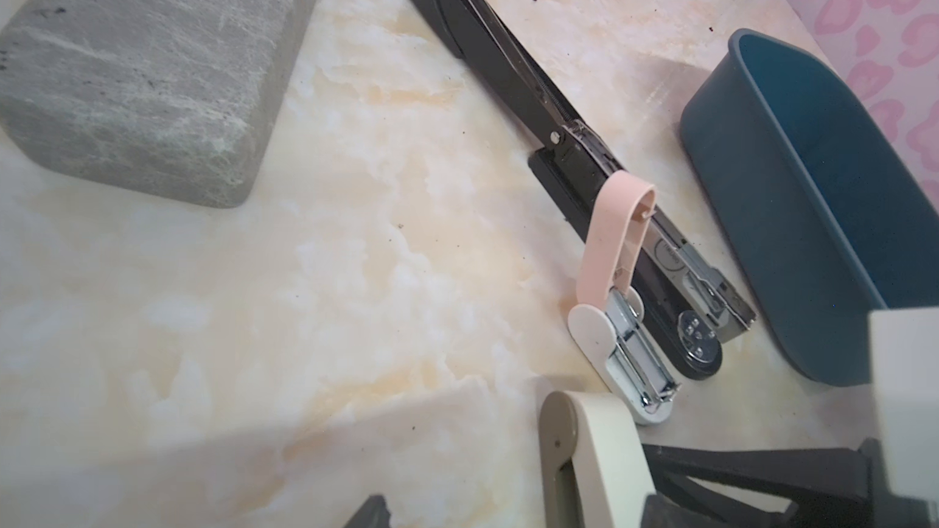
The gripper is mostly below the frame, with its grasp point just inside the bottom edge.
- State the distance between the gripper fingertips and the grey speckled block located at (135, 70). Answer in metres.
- 0.169 m
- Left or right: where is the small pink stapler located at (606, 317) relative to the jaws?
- right
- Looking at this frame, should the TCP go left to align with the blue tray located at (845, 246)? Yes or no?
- no
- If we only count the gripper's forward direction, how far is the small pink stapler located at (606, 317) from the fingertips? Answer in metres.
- 0.095 m
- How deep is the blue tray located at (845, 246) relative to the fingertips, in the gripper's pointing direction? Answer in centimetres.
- 14.0 cm
